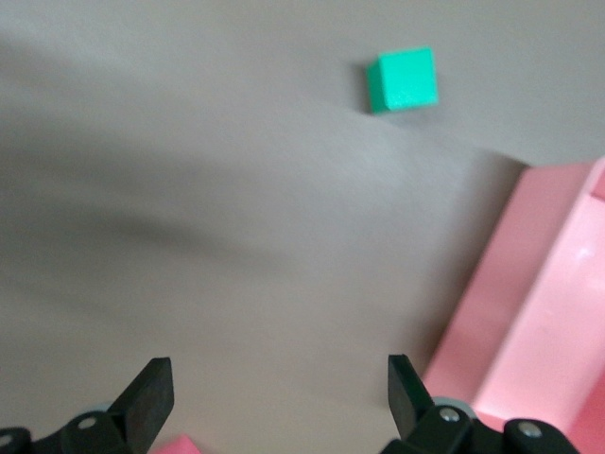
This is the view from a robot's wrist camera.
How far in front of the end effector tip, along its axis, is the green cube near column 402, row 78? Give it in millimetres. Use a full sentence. Moving straight along its axis, the tool tip reaches the level of the green cube near column 402, row 78 after 186 millimetres.
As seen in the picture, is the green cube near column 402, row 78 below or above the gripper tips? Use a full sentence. The green cube near column 402, row 78 appears above the gripper tips in the picture.
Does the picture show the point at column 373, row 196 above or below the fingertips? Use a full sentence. The point at column 373, row 196 appears above the fingertips in the picture.
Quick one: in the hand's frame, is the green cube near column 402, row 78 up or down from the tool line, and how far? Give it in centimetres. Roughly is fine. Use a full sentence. The TCP, moving up or down in the gripper's own frame to center on the green cube near column 402, row 78, needs to go 18 centimetres up.
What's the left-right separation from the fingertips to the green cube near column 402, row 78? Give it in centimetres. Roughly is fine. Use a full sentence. Compared with the fingertips, the green cube near column 402, row 78 sits off to the side by 10 centimetres right.
